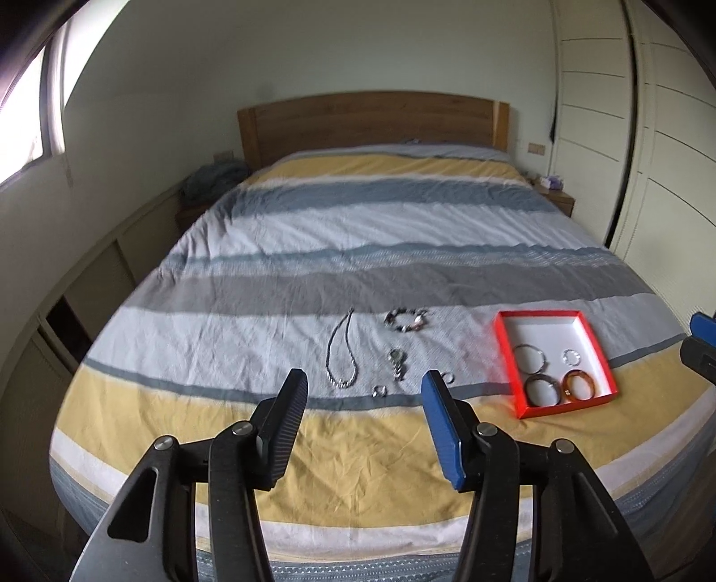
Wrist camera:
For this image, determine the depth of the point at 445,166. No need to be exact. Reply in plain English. From where the picture was taken, the point at 445,166 is about 134 cm away.
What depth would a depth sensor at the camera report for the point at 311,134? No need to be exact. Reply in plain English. The camera is separated from the point at 311,134 by 156 cm.
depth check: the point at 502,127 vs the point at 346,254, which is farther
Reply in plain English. Of the pair the point at 502,127 and the point at 346,254, the one farther out is the point at 502,127.
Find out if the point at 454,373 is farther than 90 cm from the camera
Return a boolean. False
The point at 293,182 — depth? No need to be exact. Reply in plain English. The point at 293,182 appears at a camera distance of 126 cm.
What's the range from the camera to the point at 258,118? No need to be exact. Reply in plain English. The estimated depth of the point at 258,118 from the camera is 146 cm.
